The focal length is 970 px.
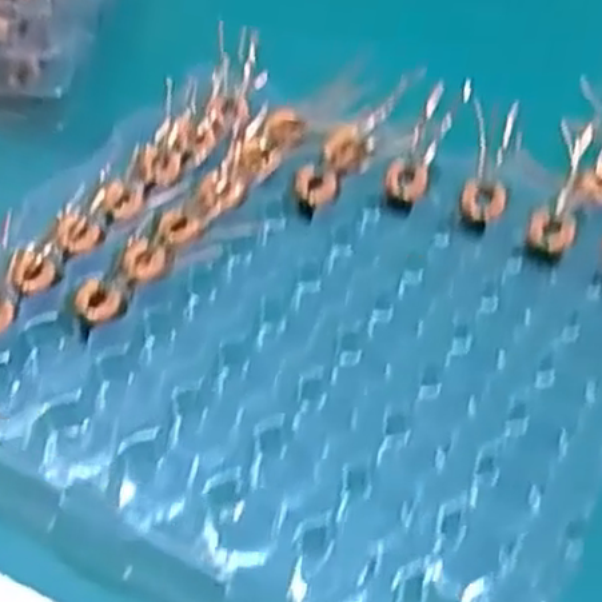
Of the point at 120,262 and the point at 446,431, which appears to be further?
the point at 120,262

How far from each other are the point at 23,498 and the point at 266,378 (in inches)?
4.41

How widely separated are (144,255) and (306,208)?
92 mm

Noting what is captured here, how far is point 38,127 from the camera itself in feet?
1.739

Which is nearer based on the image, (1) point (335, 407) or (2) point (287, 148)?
(1) point (335, 407)

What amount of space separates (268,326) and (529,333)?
4.44 inches

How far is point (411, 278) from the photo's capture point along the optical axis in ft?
1.480

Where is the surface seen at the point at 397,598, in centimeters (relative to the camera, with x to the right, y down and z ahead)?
(3.2, 9.7, 31.3)

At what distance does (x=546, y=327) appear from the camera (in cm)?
43.0

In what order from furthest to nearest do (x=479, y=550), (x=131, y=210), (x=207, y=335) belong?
1. (x=131, y=210)
2. (x=207, y=335)
3. (x=479, y=550)

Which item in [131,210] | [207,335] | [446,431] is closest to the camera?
[446,431]

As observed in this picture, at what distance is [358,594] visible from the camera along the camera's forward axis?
316 millimetres

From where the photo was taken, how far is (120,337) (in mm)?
405

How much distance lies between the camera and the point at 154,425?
14.33 inches

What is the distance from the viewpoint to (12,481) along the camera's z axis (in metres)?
0.345

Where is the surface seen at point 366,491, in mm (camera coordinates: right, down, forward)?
(24, 71, 357)

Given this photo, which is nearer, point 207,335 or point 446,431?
point 446,431

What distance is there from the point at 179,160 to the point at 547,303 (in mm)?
189

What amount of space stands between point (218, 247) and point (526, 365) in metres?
0.145

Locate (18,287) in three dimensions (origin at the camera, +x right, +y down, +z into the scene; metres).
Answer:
(-0.125, -0.006, 0.420)

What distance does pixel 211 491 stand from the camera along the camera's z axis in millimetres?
346

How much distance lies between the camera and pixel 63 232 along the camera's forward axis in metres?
0.435

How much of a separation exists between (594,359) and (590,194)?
11.0 centimetres
